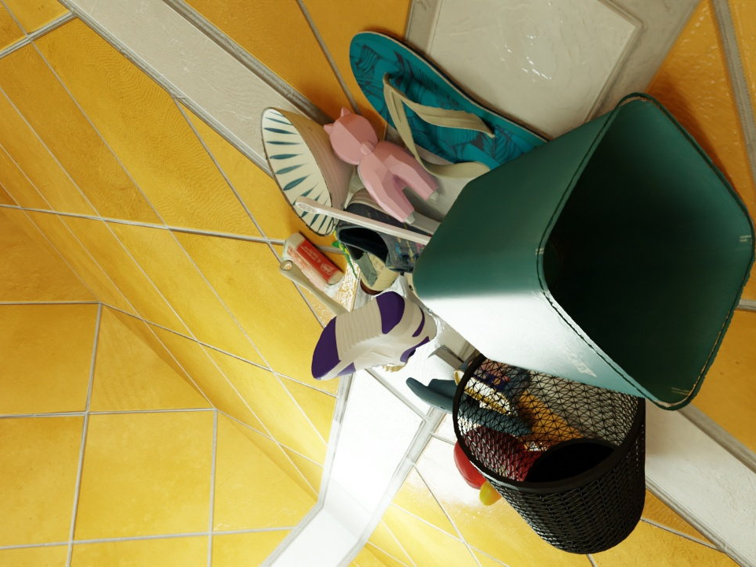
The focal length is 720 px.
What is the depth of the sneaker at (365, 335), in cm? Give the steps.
Edges: (314, 349), (436, 325)
Real span across the view ~ 19.7 cm
Span in pixels = sqrt((436 - 314)**2 + (349 - 325)**2) = 124 px
Distance = focal length * real span / span in pixels = 720 * 19.7 / 124 = 114.4 cm
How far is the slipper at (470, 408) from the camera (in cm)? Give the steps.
Edges: (407, 378), (530, 432)
Real span across the view ~ 21.3 cm
Span in pixels = sqrt((530 - 407)**2 + (432 - 378)**2) = 134 px
Distance = focal length * real span / span in pixels = 720 * 21.3 / 134 = 114.4 cm
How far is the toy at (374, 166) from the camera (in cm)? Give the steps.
Edges: (343, 108), (434, 203)
Real span across the view ~ 15.3 cm
Span in pixels = sqrt((434 - 343)**2 + (203 - 108)**2) = 132 px
Distance = focal length * real span / span in pixels = 720 * 15.3 / 132 = 83.5 cm
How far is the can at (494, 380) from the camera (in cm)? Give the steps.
Edges: (456, 370), (520, 398)
Real span across the view ~ 10.1 cm
Span in pixels = sqrt((520 - 456)**2 + (398 - 370)**2) = 70 px
Distance = focal length * real span / span in pixels = 720 * 10.1 / 70 = 103.9 cm
